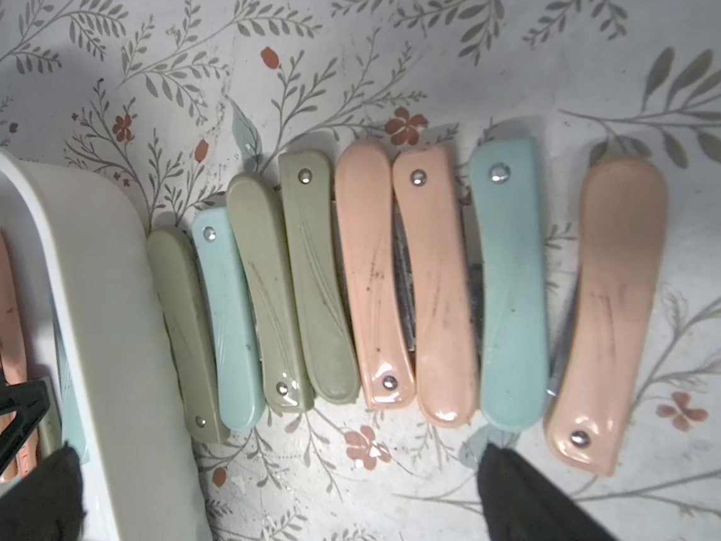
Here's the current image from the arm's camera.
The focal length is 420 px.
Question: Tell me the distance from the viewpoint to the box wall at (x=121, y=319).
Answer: About 167 millimetres.

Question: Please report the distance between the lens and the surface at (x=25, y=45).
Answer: About 197 millimetres.

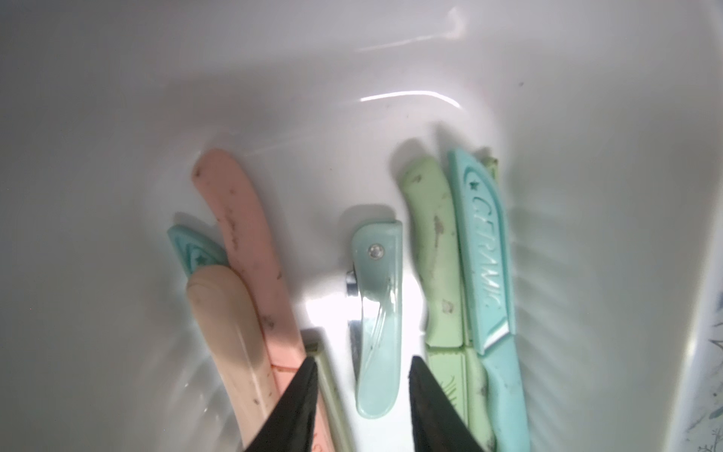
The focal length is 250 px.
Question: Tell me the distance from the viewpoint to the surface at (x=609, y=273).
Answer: About 74 millimetres.

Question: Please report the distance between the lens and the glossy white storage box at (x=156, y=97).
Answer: About 89 millimetres.

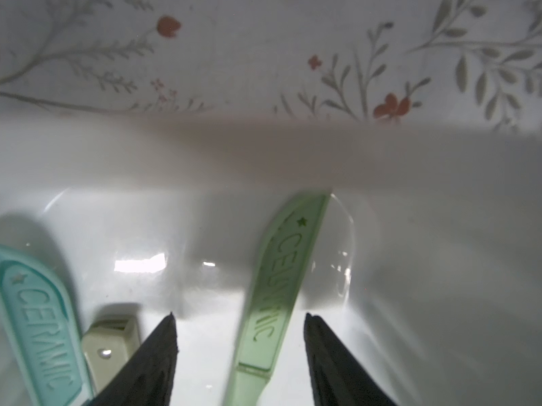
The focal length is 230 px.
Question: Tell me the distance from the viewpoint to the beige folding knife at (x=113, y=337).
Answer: About 86 millimetres.

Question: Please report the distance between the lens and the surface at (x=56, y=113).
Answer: About 66 millimetres.

